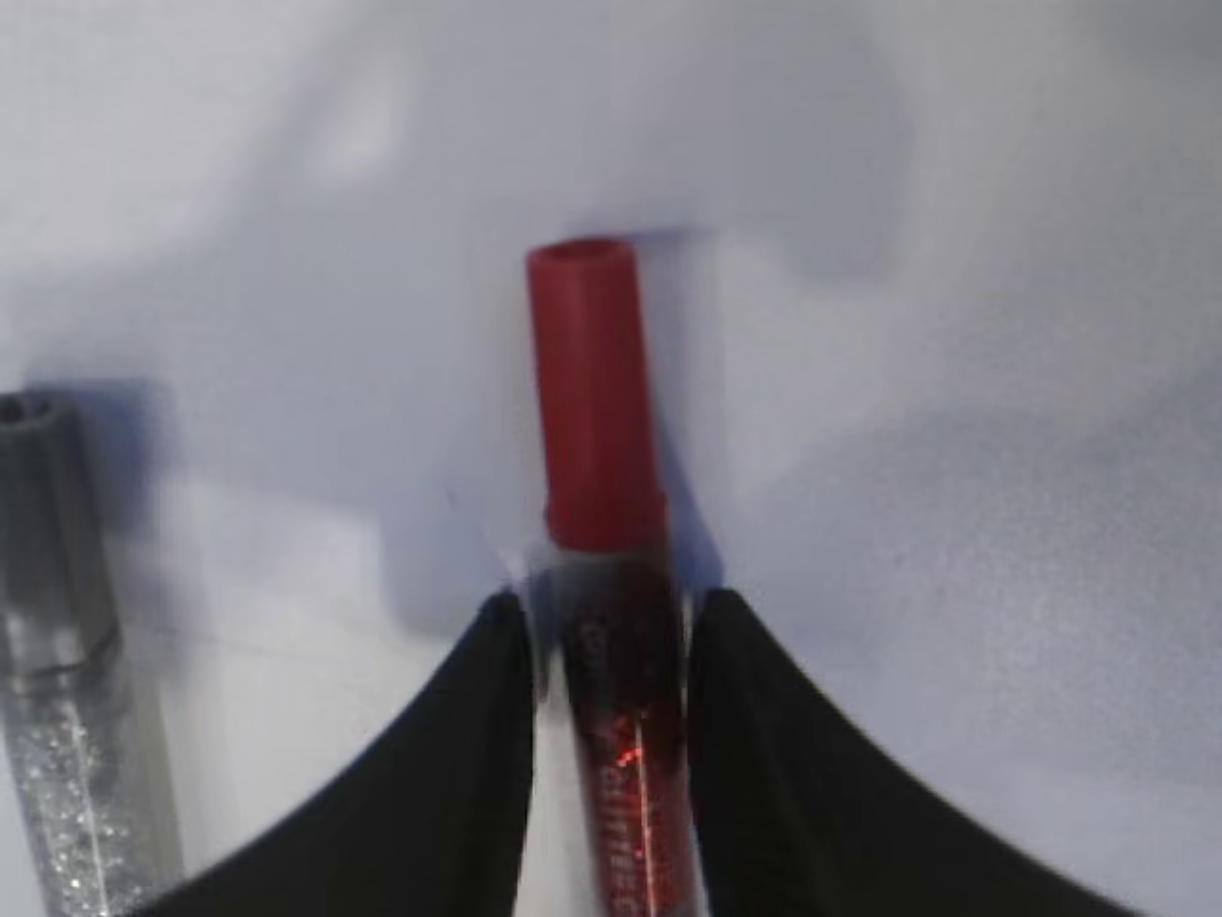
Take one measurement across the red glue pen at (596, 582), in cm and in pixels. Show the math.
Physical size ≈ 1.4 cm
Opposite edges: (552, 588), (669, 573)
Size in the image = sqrt((669 - 552)^2 + (588 - 573)^2) = 118 px
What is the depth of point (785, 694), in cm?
9.1
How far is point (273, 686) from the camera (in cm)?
12.2
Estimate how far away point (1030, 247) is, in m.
0.102
